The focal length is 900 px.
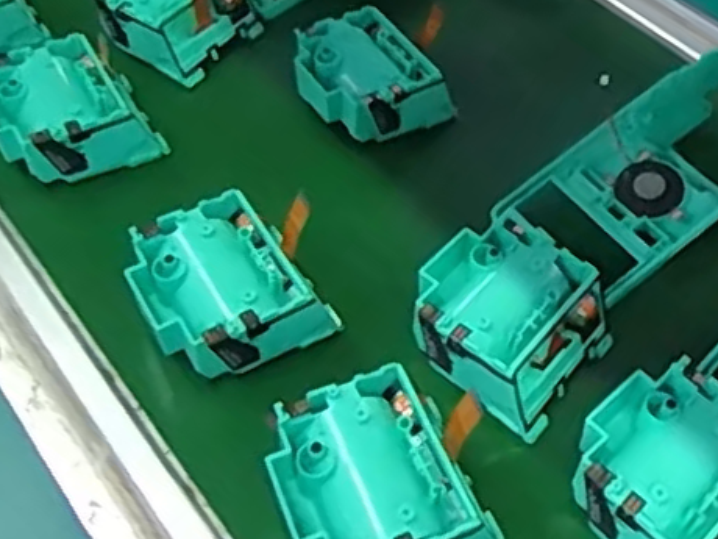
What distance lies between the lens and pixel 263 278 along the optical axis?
1.321ft

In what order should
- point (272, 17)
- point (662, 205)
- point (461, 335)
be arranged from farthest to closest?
point (272, 17), point (662, 205), point (461, 335)

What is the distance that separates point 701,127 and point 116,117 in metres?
0.330

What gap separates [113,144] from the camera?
18.83 inches

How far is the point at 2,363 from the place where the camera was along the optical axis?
41.9 cm

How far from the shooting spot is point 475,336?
382 millimetres

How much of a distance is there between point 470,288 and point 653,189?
0.127 meters

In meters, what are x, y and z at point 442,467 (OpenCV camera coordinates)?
(0.033, 0.077, 0.357)

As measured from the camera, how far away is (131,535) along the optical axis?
0.368 meters

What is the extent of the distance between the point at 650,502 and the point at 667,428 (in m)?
0.040

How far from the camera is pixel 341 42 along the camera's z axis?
519mm

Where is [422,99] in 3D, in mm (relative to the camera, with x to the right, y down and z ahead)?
(35, -95, 493)

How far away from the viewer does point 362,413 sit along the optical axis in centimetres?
36.1

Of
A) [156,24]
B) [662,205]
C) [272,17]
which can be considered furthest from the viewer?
[272,17]

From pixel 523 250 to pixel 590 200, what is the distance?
74mm

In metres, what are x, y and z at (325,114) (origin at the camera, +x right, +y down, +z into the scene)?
(-0.019, -0.087, 0.501)

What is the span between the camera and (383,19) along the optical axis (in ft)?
1.728

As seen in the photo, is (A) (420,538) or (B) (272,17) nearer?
(A) (420,538)

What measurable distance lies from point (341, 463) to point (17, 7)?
36.6 cm

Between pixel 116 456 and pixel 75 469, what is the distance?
16 mm

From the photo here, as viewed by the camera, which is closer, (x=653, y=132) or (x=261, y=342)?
(x=261, y=342)

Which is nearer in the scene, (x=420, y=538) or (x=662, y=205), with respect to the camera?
(x=420, y=538)

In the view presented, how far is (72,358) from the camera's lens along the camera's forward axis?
0.423 meters
